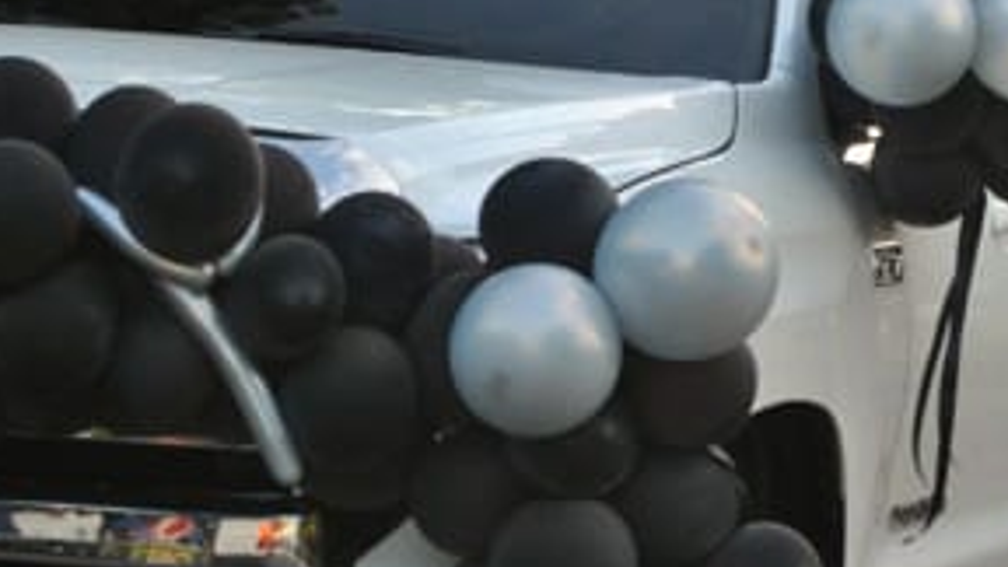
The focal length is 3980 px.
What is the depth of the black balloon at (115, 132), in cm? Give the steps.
Edges: (149, 86), (77, 183)
Physical size ≈ 13.1 cm
Apparent size = sqrt((149 - 77)^2 + (183 - 86)^2) = 121 px
Distance from the camera = focal length * physical size / apparent size = 3980 * 13.1 / 121 = 430.9 cm
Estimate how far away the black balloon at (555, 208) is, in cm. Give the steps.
Edges: (479, 211), (614, 211)
Physical size ≈ 15.4 cm
Apparent size = 614 - 479 = 135 px
Distance from the camera = focal length * physical size / apparent size = 3980 * 15.4 / 135 = 454.0 cm
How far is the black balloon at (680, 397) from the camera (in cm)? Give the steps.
Edges: (618, 397), (756, 397)
Physical size ≈ 15.7 cm
Apparent size = 756 - 618 = 138 px
Distance from the camera = focal length * physical size / apparent size = 3980 * 15.7 / 138 = 452.8 cm
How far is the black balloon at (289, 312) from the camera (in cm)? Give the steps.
Edges: (332, 252), (239, 344)
Physical size ≈ 14.2 cm
Apparent size = sqrt((332 - 239)^2 + (344 - 252)^2) = 131 px
Distance from the camera = focal length * physical size / apparent size = 3980 * 14.2 / 131 = 431.4 cm
